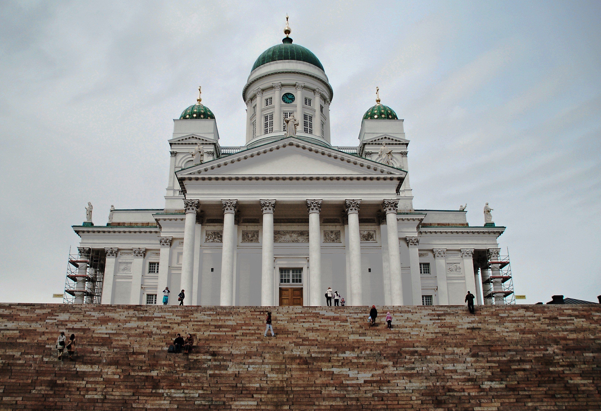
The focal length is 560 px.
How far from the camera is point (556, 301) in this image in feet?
101

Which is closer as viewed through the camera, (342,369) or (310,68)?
(342,369)

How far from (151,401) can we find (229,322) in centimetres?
621

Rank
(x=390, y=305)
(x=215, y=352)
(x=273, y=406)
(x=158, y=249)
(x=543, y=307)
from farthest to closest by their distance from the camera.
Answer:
(x=158, y=249) > (x=390, y=305) > (x=543, y=307) > (x=215, y=352) > (x=273, y=406)

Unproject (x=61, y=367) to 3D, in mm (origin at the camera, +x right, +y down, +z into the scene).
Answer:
(-7717, 5247, 17851)

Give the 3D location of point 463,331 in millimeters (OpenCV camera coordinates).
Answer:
(6216, 4822, 21313)

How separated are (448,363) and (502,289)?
27469 millimetres

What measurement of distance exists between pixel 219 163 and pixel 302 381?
17.4 metres

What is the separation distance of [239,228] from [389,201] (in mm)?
9428

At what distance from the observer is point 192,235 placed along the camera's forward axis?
104 feet

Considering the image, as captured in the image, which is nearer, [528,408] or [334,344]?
[528,408]

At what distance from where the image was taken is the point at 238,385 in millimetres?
17091

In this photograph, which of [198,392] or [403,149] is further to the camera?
[403,149]

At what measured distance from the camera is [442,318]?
74.9 ft

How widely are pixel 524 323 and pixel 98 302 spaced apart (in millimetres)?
34275

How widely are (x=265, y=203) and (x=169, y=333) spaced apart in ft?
40.3

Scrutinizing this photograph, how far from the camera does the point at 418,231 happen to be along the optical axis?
41.3 m

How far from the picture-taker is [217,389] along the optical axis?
1691 centimetres

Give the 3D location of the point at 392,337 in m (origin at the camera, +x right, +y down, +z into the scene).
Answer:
(3.42, 4.93, 20.80)

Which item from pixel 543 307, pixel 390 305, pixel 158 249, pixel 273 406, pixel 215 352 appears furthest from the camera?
pixel 158 249

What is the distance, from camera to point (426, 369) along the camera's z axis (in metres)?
18.2

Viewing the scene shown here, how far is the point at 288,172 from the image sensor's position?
32.3m

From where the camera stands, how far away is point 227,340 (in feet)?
66.6
